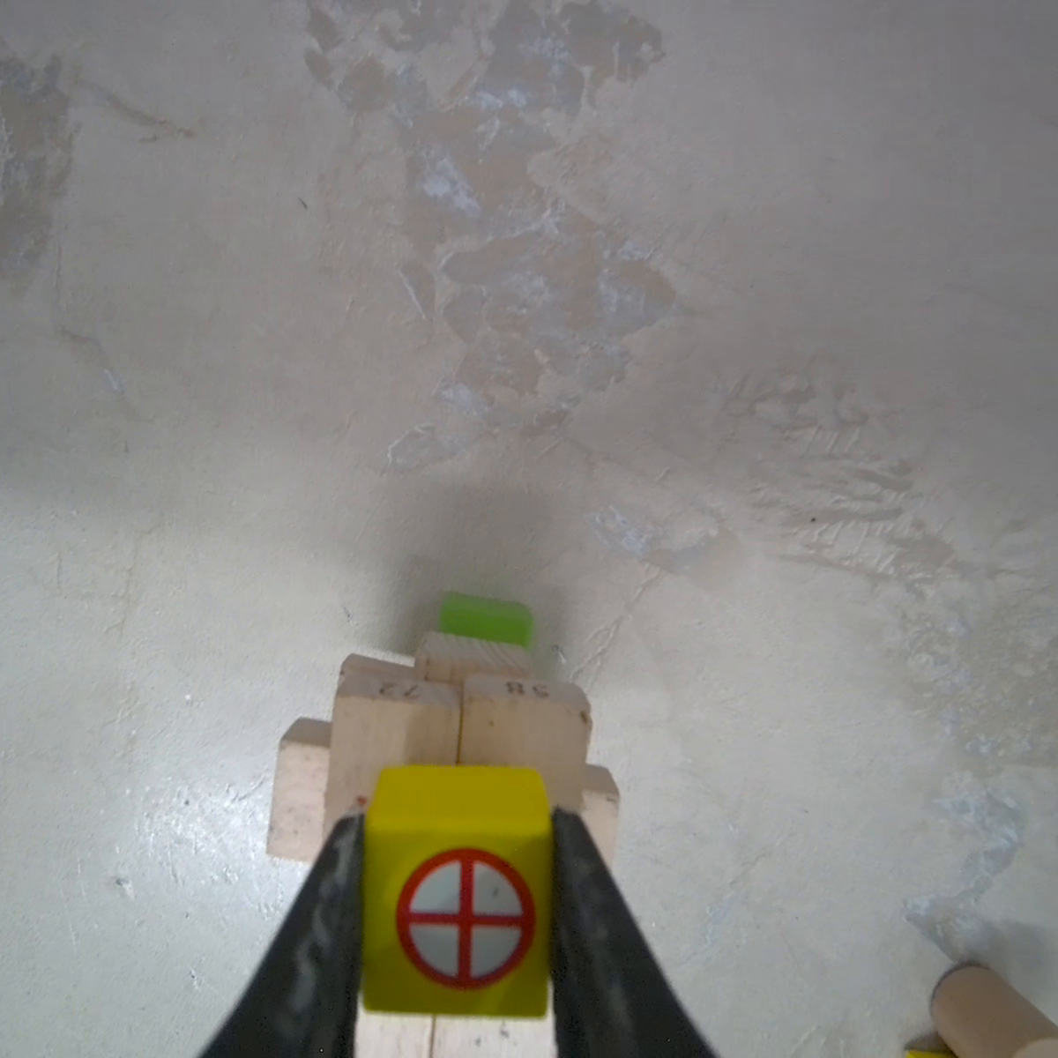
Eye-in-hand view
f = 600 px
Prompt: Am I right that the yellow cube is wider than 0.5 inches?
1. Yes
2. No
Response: 1

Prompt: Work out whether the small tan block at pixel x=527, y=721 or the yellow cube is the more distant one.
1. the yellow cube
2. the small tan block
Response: 2

